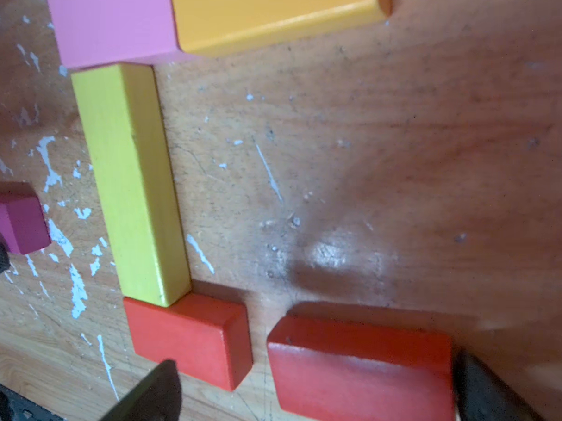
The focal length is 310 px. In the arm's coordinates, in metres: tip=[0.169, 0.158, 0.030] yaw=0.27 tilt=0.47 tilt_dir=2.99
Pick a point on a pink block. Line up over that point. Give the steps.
Pink block: at (109, 3)
Spot straight below the gripper: (330, 361)
Gap right in the picture ≈ -0.081 m
Gap up in the picture ≈ 0.105 m
Picture right, in the arm's axes = (cos(yaw), sin(yaw)) = (cos(0.27), sin(0.27)) = (0.964, 0.267)
Picture up, in the arm's axes = (-sin(yaw), cos(yaw)) = (-0.267, 0.964)
Move = gap right × picture right + gap up × picture up = -0.081 × (0.964, 0.267) + 0.105 × (-0.267, 0.964) = (-0.106, 0.080) m
New position = tip + move = (0.169, 0.158) + (-0.106, 0.080) = (0.063, 0.238) m
Distance to move = √((-0.106)² + 0.080²) = 0.133 m
Lined up before the move (within 0.02 m)? 0.133 ≥ 0.02, so no
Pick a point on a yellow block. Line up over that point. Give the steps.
Yellow block: at (116, 93)
Spot straight below the gripper: (330, 361)
Gap right in the picture ≈ -0.086 m
Gap up in the picture ≈ 0.079 m
Picture right, in the arm's axes = (cos(yaw), sin(yaw)) = (cos(0.27), sin(0.27)) = (0.964, 0.267)
Picture up, in the arm's axes = (-sin(yaw), cos(yaw)) = (-0.267, 0.964)
Move = gap right × picture right + gap up × picture up = -0.086 × (0.964, 0.267) + 0.079 × (-0.267, 0.964) = (-0.104, 0.053) m
New position = tip + move = (0.169, 0.158) + (-0.104, 0.053) = (0.065, 0.211) m
Distance to move = √((-0.104)² + 0.053²) = 0.117 m
Lined up before the move (within 0.02 m)? 0.117 ≥ 0.02, so no
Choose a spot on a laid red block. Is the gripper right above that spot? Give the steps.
Laid red block: at (196, 332)
Spot straight below the gripper: (330, 361)
Gap right in the picture ≈ -0.058 m
Gap up in the picture ≈ -0.009 m (measured in the arm's xy plane; from this camera angle, the point appears above the landing spot)
Picture right, in the arm's axes = (cos(yaw), sin(yaw)) = (cos(0.27), sin(0.27)) = (0.964, 0.267)
Picture up, in the arm's axes = (-sin(yaw), cos(yaw)) = (-0.267, 0.964)
Move = gap right × picture right + gap up × picture up = -0.058 × (0.964, 0.267) + (-0.009) × (-0.267, 0.964) = (-0.054, -0.024) m
New position = tip + move = (0.169, 0.158) + (-0.054, -0.024) = (0.115, 0.134) m
Distance to move = √((-0.054)² + (-0.024)²) = 0.059 m
Lined up (within 0.02 m)? 0.059 ≥ 0.02, so no
